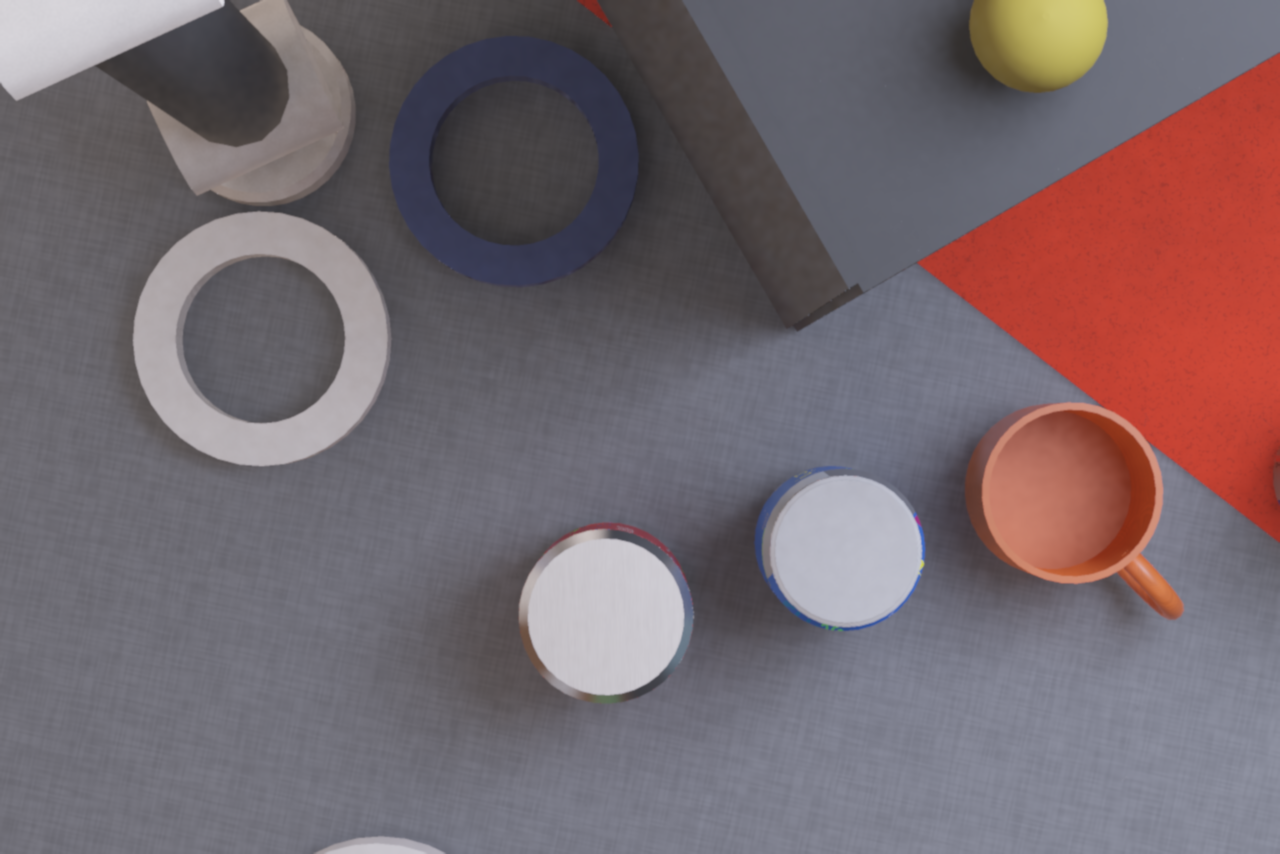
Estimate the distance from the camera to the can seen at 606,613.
About 149 cm.
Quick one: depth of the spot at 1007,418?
About 158 cm.
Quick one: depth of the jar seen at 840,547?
About 148 cm.
